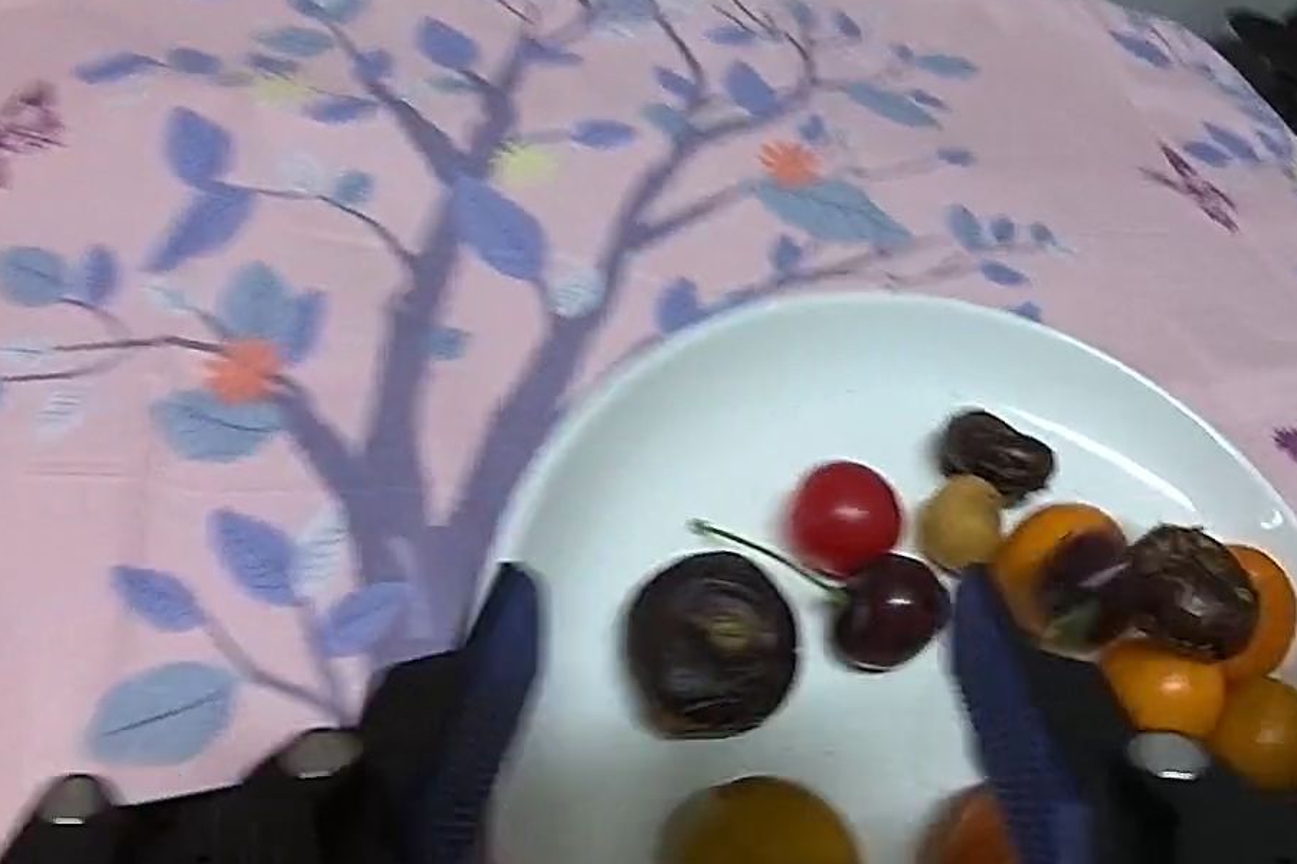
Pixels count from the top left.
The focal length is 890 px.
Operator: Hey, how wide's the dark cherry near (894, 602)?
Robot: Roughly 31 millimetres
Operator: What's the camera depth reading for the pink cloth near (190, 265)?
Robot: Roughly 259 millimetres
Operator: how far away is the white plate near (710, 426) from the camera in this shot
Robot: Roughly 245 millimetres
